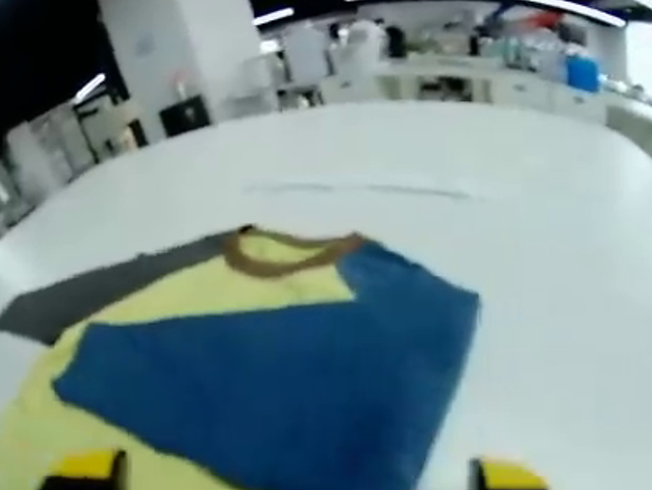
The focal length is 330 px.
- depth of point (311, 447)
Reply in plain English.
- It's about 13.4 cm away.
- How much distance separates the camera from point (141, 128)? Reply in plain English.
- Point (141, 128) sits about 296.5 cm away.
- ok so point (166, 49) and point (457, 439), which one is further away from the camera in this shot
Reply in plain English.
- I'd go with point (166, 49).
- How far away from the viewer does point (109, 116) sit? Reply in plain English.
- Depth: 458.9 cm.
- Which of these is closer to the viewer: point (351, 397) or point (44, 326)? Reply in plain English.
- Point (351, 397), I think.
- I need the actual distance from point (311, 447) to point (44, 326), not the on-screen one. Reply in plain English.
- It's about 35.9 cm.
